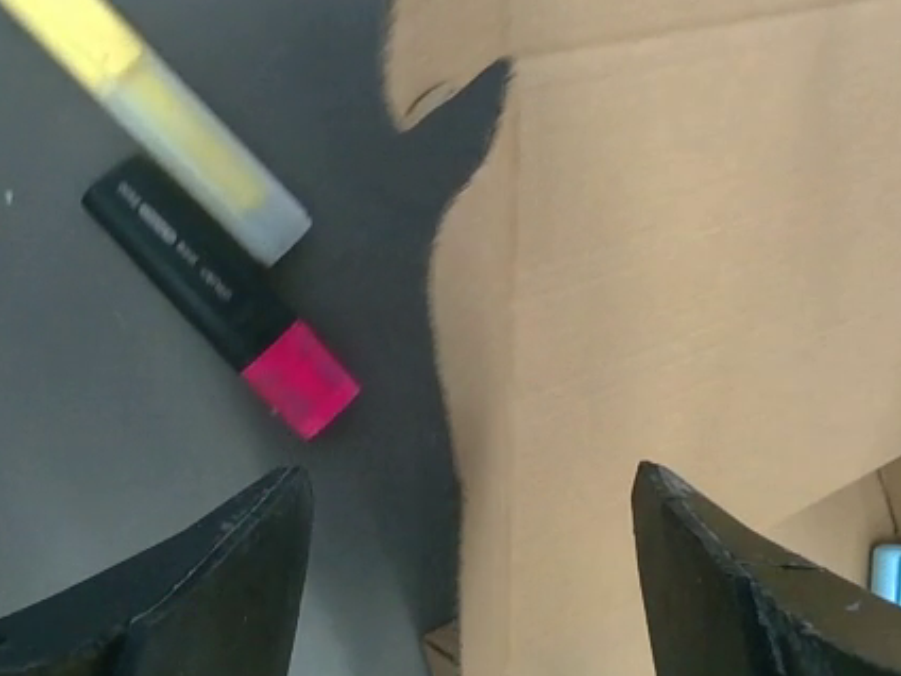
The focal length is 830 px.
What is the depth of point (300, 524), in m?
0.14
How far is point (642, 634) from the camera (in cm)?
35.4
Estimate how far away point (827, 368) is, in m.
0.27
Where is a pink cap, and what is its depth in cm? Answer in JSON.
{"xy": [298, 377], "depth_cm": 27.6}
